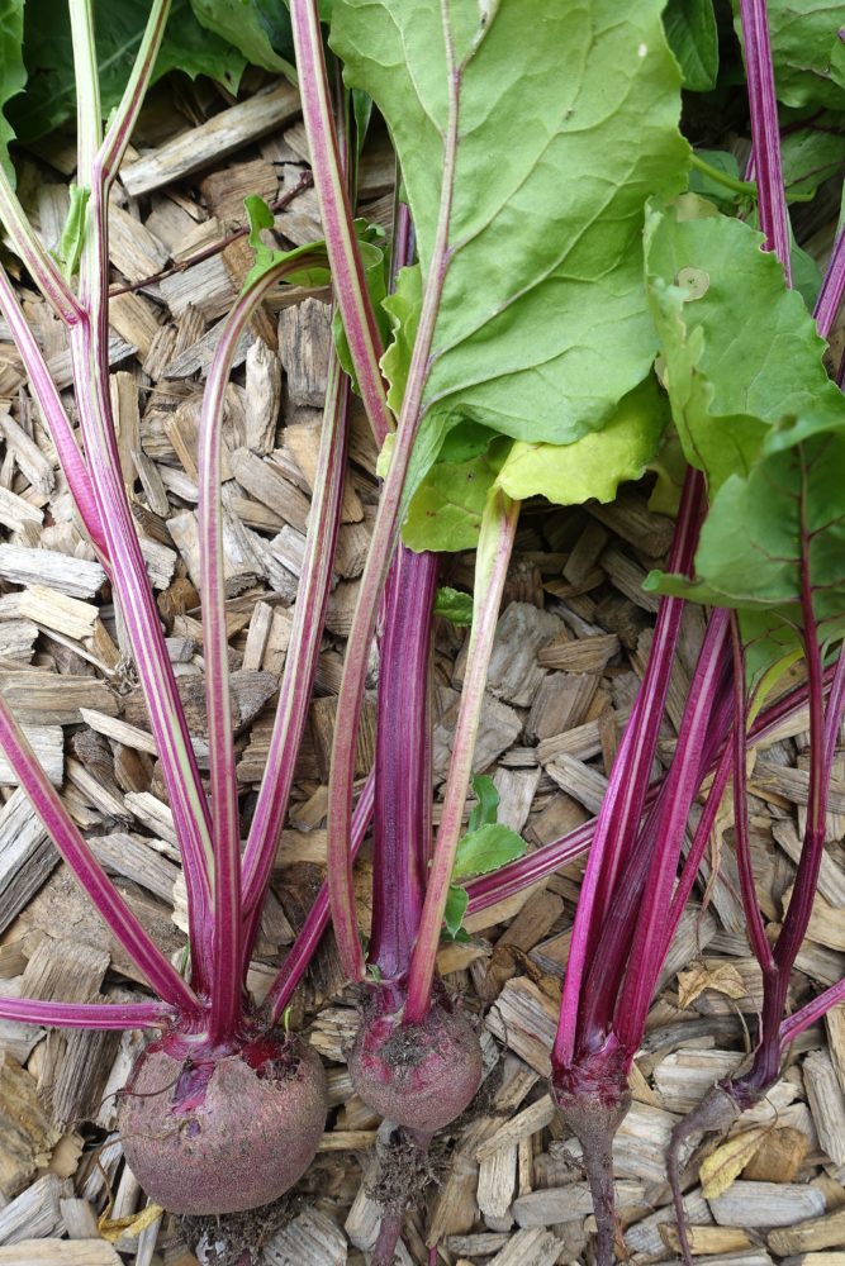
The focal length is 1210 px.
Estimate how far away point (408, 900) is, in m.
0.381
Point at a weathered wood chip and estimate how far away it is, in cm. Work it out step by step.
Pixel: (212, 139)
Endpoints: (124, 186), (298, 94)
Apparent span = sqrt((298 - 124)^2 + (186 - 94)^2) = 197 px
Real span: about 7.4 cm
Distance = focal length * real span / apparent span = 1210 * 7.4 / 197 = 45.5 cm
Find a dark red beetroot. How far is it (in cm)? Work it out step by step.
Pixel: (222, 1123)
Endpoints: (123, 1148), (323, 1093)
Apparent span = sqrt((323 - 123)^2 + (1148 - 1093)^2) = 207 px
Real span: about 6.4 cm
Distance = focal length * real span / apparent span = 1210 * 6.4 / 207 = 37.4 cm
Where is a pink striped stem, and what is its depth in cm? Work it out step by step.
Pixel: (378, 570)
Endpoints: (347, 972), (454, 68)
Apparent span = sqrt((454 - 347)^2 + (972 - 68)^2) = 910 px
Real span: about 26.9 cm
Distance = focal length * real span / apparent span = 1210 * 26.9 / 910 = 35.8 cm
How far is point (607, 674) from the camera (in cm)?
43.7
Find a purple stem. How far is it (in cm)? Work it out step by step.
Pixel: (217, 674)
Endpoints: (229, 1034), (255, 281)
Apparent span = sqrt((255 - 229)^2 + (1034 - 281)^2) = 753 px
Real span: about 23.4 cm
Distance = focal length * real span / apparent span = 1210 * 23.4 / 753 = 37.6 cm
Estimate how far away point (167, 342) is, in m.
0.453
